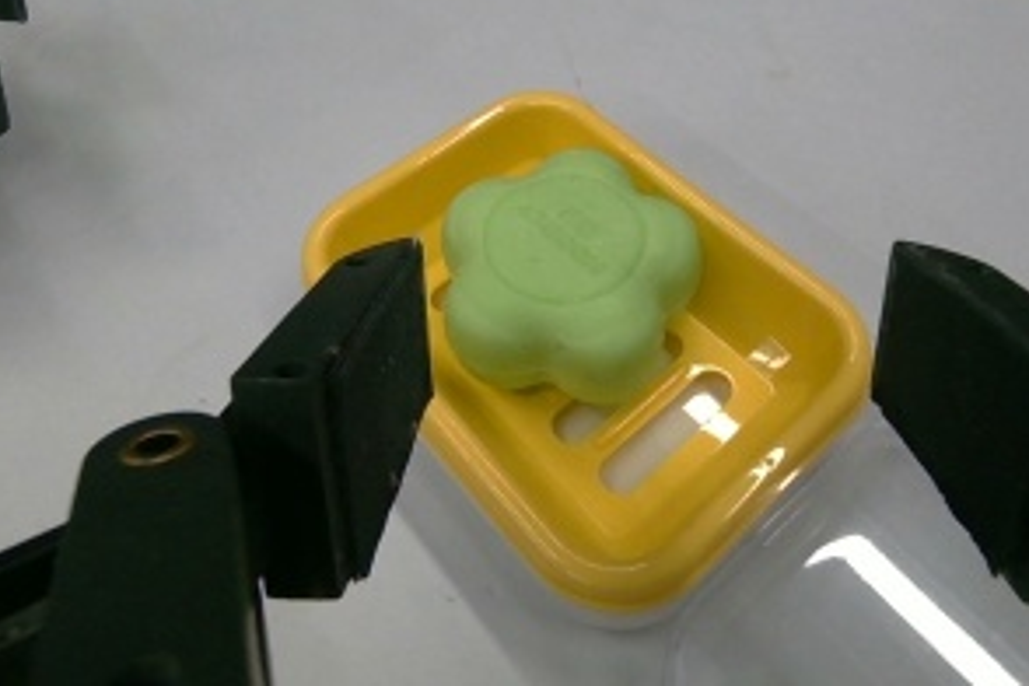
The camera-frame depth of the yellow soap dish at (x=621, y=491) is one hundred eighty-four millimetres.
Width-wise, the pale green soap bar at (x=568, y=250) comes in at fifty-nine millimetres.
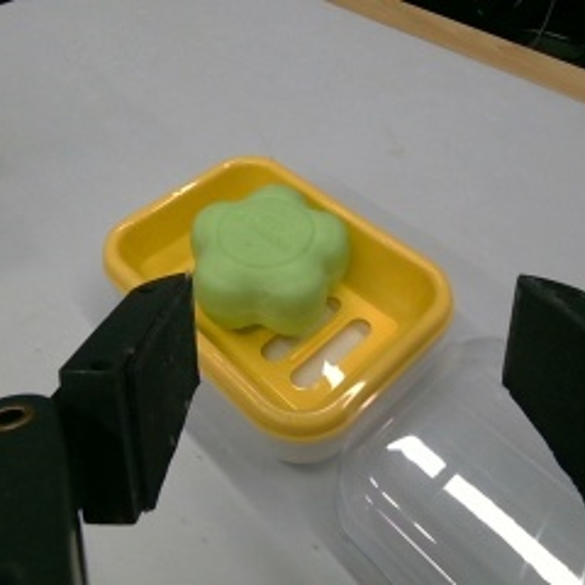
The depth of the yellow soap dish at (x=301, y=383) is two hundred ten millimetres.
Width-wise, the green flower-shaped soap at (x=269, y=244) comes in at sixty millimetres.
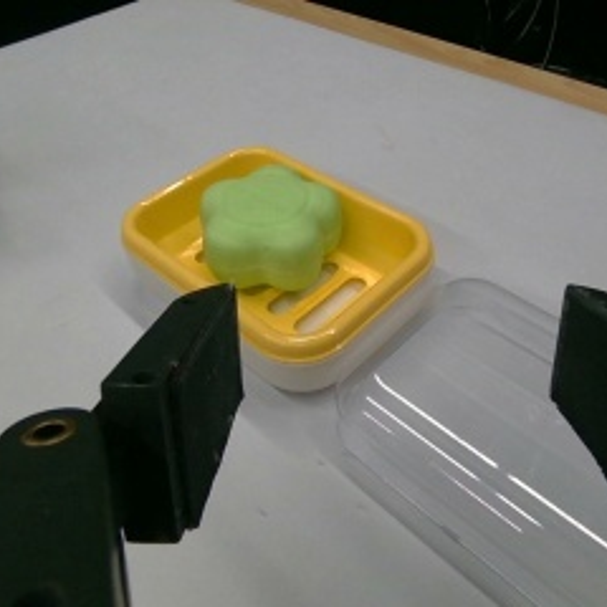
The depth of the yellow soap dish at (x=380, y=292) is two hundred eighteen millimetres.
